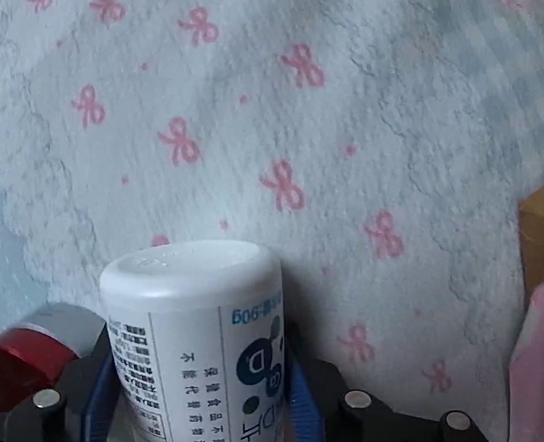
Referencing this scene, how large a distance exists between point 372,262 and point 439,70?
69 mm

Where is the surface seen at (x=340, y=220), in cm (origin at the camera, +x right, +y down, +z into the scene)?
(2.1, 0.0, 10.9)

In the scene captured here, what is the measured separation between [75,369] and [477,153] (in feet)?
0.46

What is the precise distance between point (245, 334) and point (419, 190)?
7.3 centimetres

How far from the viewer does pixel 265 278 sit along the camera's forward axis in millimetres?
78

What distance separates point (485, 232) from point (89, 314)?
0.14 m

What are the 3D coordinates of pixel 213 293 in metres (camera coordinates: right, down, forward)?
(-0.012, 0.014, 0.069)

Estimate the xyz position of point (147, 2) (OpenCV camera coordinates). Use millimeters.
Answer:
(-38, -76, 100)

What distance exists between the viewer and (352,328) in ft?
0.37

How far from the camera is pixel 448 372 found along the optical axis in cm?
11.5

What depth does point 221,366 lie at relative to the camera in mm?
71

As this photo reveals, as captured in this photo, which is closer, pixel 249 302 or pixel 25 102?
pixel 249 302

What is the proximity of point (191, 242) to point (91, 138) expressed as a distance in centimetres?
4.9

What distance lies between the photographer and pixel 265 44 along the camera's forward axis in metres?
0.10

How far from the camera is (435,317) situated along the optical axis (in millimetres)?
113

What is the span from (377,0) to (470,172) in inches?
2.53

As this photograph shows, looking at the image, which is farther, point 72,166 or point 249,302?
point 72,166

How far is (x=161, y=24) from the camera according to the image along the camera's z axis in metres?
0.10

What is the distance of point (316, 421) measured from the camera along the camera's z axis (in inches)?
2.79

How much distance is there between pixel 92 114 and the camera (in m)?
0.10

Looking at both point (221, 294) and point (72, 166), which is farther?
point (72, 166)
